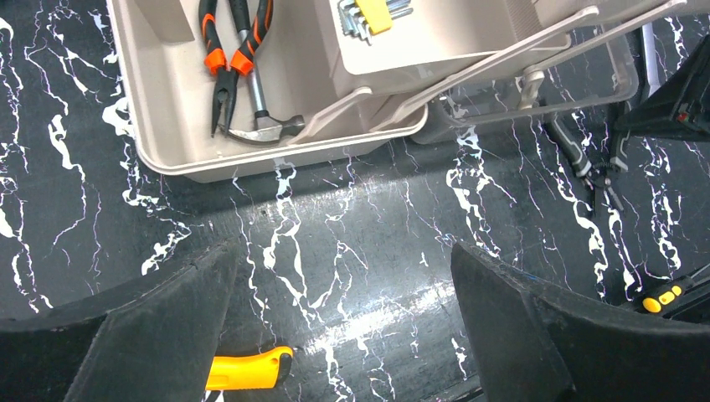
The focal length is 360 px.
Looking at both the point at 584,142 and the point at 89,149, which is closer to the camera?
the point at 89,149

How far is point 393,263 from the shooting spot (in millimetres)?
377

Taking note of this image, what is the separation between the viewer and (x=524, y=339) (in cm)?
8.9

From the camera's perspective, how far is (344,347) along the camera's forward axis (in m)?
0.35

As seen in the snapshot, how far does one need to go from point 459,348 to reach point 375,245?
5.52 inches

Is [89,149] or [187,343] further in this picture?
[89,149]

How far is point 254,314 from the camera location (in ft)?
1.12

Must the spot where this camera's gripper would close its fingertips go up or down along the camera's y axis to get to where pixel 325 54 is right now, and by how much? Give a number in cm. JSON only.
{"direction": "up", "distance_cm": 13.0}

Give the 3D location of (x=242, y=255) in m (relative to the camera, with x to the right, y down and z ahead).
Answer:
(-0.101, 0.049, 0.346)

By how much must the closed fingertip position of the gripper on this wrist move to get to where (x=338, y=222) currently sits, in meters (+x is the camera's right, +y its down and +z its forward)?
(-0.008, 0.000, 0.222)

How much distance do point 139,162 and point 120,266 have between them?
97 mm

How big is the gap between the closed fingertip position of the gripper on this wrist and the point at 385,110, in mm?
175

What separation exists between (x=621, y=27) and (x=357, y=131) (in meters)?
0.20

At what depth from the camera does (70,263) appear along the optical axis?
314 millimetres

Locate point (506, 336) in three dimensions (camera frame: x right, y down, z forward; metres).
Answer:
(0.043, 0.036, 0.099)

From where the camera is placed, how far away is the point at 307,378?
1.122 feet

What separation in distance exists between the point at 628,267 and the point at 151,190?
1.791 feet

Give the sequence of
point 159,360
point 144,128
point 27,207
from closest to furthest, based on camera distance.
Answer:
point 159,360 < point 144,128 < point 27,207

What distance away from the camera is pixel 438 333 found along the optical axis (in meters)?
0.38

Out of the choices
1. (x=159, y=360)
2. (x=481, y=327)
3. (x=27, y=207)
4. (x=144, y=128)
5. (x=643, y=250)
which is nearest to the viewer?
(x=159, y=360)

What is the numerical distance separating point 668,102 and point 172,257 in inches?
21.48

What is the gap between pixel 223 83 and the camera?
1.144 feet

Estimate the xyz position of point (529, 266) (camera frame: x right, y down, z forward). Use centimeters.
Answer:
(20.7, 7.1, 41.0)

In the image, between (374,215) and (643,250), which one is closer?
(374,215)

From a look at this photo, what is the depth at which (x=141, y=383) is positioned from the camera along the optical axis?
0.268ft

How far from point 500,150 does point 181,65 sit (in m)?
0.36

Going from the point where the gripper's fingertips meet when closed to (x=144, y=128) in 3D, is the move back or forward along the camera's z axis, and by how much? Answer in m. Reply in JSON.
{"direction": "forward", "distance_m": 0.101}
